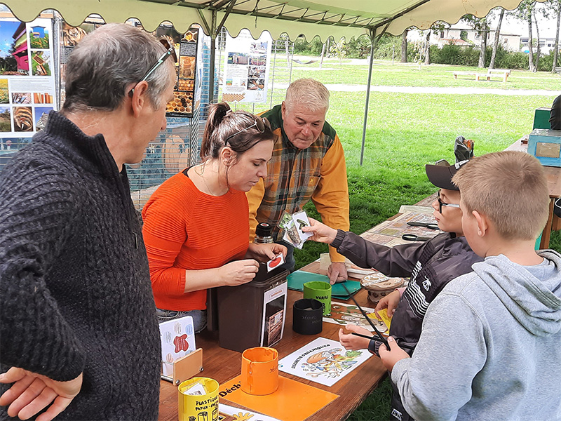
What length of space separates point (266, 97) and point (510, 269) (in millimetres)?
5713

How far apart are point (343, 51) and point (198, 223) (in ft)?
69.0

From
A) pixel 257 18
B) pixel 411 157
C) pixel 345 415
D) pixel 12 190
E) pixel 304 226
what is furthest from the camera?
pixel 411 157

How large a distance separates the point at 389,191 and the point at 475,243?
7050 mm

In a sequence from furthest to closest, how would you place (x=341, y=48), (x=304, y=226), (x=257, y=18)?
(x=341, y=48), (x=257, y=18), (x=304, y=226)

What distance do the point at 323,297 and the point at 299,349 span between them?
14.5 inches

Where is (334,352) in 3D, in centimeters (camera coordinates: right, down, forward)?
(20, 54, 207)

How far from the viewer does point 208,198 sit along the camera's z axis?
79.8 inches

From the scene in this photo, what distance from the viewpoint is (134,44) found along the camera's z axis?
110 cm

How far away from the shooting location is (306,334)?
2211mm

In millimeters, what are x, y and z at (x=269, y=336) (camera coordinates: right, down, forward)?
(-40, 468, 2016)

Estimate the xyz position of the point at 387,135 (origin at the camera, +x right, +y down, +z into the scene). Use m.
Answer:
(2.69, -1.90, 13.64)

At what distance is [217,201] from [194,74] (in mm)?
2779

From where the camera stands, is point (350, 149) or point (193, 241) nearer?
point (193, 241)

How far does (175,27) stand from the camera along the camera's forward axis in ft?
12.7

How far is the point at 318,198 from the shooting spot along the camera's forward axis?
3086 mm

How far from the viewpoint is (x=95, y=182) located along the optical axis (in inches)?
41.4

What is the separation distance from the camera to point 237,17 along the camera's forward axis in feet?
14.7

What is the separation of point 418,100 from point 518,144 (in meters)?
11.6

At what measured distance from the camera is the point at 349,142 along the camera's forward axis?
40.9 feet

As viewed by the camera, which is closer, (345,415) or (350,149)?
(345,415)

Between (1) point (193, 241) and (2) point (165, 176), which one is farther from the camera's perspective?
(2) point (165, 176)

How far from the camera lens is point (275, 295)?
6.63 feet
